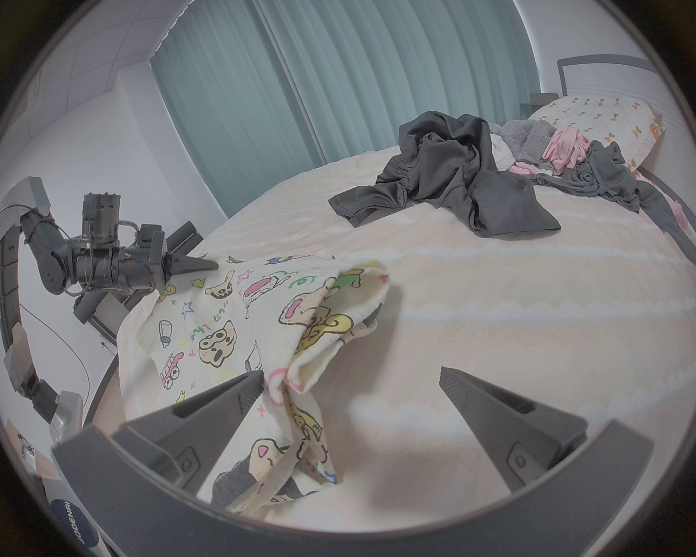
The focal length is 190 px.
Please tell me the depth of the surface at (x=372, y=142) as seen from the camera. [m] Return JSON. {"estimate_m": 1.178}
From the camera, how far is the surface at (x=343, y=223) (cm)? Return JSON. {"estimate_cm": 30.0}
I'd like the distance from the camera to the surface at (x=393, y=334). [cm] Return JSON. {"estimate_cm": 13.6}
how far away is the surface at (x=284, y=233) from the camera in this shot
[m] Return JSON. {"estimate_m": 0.381}
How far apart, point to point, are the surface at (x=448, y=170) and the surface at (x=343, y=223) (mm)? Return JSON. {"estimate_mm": 177}
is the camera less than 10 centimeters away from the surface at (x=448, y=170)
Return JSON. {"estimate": false}
